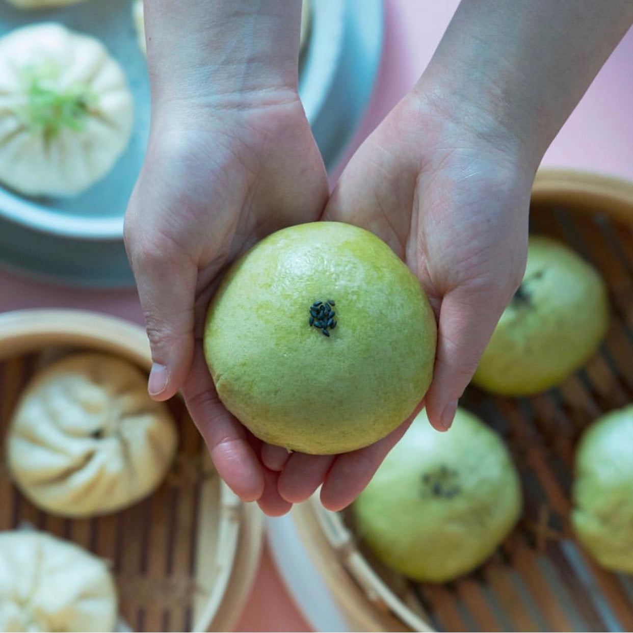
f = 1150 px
Looking through the camera, the green bao bun at (316, 363) is about 471mm away.
The direct distance between the round dumpling at (441, 500) and the green bao bun at (316, 363) works out to 189mm.
Taking depth into account, pixel (310, 399) and pixel (525, 436) are 268mm apart.
The Euclidean distance from pixel (220, 70) to pixel (400, 343) measures 157mm.
The round dumpling at (441, 500) sits 628mm from the camera.
From the viewpoint of this photo, pixel (400, 343) is 482mm away.
